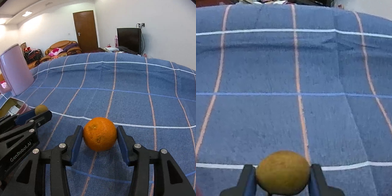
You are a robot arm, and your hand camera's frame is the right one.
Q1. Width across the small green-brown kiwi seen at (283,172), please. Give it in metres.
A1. That'd be about 0.028 metres.

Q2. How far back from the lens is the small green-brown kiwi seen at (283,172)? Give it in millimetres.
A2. The depth is 106 millimetres.

